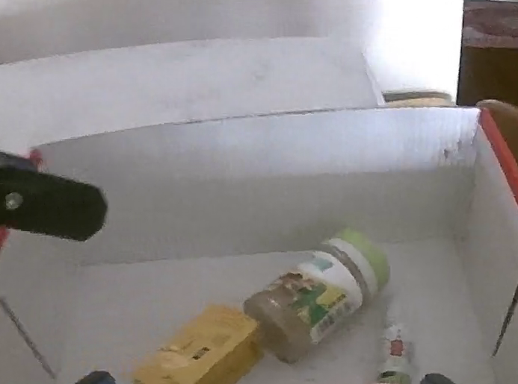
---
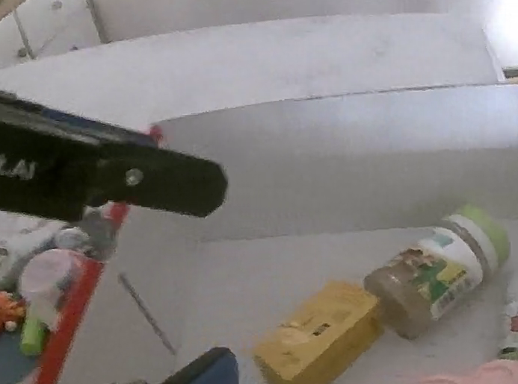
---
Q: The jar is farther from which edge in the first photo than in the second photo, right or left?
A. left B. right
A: B. right
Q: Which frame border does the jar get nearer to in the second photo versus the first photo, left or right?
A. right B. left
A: A. right
